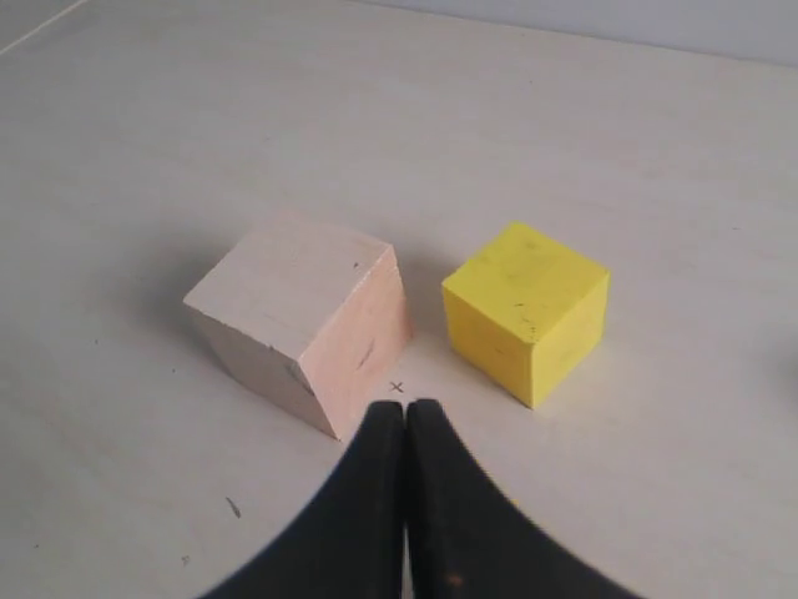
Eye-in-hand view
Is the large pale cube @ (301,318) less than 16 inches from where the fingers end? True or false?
True
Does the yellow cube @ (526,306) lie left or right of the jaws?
Right
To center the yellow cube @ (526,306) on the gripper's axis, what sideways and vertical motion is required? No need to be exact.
Right 3 inches, down 2 inches
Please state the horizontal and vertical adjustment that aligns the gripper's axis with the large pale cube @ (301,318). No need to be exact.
Left 2 inches, down 2 inches
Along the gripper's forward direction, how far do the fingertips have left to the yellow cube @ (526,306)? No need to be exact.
7 inches
